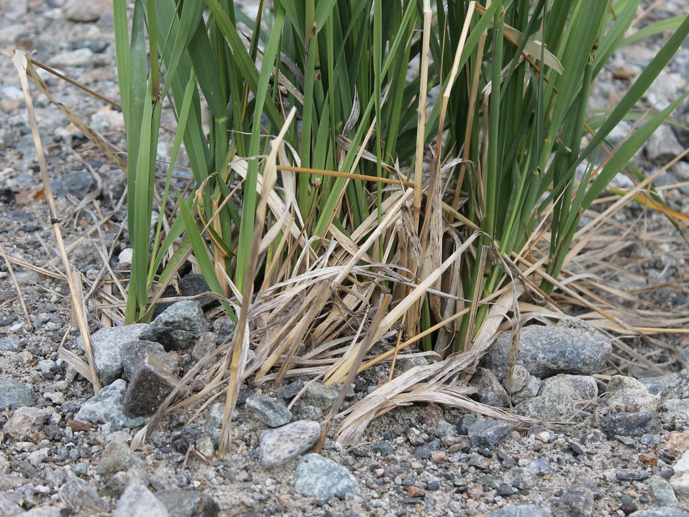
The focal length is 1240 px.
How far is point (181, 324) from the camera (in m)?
0.66
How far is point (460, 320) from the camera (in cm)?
68.5
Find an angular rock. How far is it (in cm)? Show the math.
Pixel: (563, 349)
Opposite edges: (519, 349), (612, 349)
Size in pixels = 612 - 519 = 93 px
True size ≈ 5.3 cm
Depth = focal length · true size / size in pixels = 1240 · 5.3 / 93 = 70.7 cm
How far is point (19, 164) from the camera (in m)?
0.87
